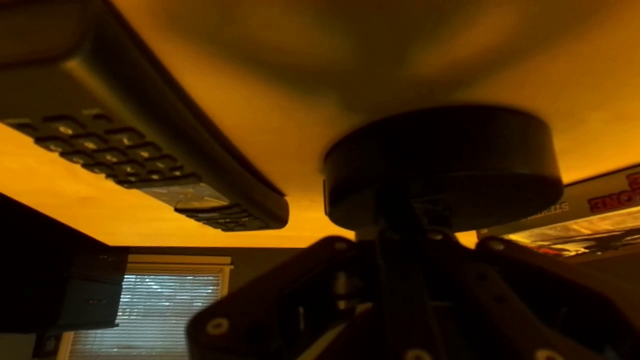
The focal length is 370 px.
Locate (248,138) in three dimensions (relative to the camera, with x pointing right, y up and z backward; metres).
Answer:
(-0.035, 0.021, -0.175)

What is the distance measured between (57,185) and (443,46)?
0.802 ft

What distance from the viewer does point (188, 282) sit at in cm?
213.2

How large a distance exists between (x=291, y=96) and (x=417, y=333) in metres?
0.099

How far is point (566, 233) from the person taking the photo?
0.262m

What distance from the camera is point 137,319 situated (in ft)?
6.726

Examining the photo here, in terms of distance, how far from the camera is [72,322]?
55.87 inches

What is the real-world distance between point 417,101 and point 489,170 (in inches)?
1.57

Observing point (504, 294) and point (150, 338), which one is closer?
point (504, 294)

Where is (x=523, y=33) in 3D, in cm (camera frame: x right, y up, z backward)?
(6.1, 4.5, -11.2)

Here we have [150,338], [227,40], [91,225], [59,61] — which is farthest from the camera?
[150,338]

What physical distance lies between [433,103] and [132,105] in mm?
109

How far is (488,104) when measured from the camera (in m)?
0.149

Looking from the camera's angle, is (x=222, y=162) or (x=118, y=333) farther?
(x=118, y=333)

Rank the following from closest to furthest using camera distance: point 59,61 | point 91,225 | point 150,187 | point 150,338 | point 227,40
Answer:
1. point 59,61
2. point 227,40
3. point 150,187
4. point 91,225
5. point 150,338

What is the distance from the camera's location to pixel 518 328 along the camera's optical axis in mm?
75

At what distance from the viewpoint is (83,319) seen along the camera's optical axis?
1.480m

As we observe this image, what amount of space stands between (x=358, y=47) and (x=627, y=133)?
14.8 cm

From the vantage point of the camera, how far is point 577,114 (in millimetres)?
158

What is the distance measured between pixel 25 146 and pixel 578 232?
34.0 cm

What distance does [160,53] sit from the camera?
118mm

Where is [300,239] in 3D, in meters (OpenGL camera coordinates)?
(-0.026, -0.065, -0.413)

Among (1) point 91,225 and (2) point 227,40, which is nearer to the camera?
(2) point 227,40
